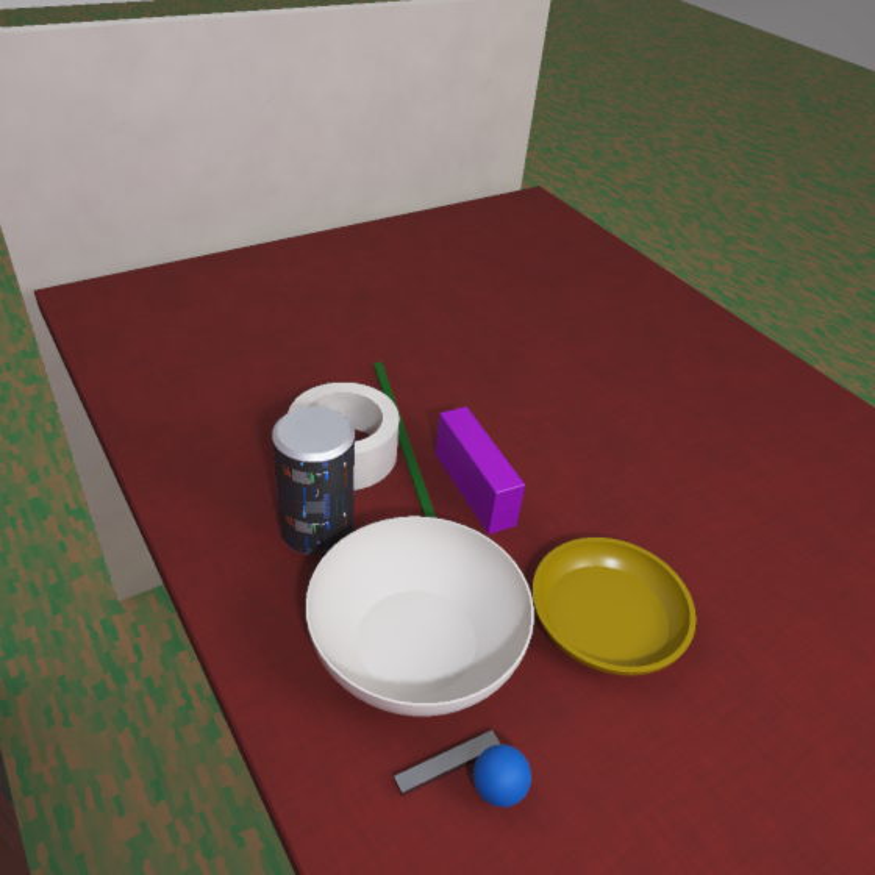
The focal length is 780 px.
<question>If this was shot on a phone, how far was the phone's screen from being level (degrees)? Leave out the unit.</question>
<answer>48</answer>
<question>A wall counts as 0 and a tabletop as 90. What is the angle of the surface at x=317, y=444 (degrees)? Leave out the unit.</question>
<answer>90</answer>
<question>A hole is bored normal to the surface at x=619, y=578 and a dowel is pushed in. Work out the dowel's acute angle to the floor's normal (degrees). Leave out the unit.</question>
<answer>1</answer>
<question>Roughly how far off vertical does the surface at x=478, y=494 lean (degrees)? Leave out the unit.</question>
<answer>0</answer>
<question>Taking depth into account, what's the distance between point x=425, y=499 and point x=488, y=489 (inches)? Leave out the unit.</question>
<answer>3</answer>
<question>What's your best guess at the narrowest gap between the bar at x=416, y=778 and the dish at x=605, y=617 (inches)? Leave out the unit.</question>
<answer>3</answer>
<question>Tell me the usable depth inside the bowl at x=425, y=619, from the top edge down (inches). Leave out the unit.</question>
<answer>2</answer>
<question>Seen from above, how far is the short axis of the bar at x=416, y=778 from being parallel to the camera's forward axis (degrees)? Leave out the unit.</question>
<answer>28</answer>
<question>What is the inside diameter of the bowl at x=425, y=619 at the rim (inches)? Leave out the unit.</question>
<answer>7</answer>
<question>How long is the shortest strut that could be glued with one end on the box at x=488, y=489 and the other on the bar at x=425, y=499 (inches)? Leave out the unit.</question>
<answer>1</answer>
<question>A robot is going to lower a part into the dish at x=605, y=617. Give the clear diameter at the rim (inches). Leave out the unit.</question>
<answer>5</answer>
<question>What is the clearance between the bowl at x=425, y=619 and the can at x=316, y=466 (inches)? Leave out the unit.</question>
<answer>1</answer>
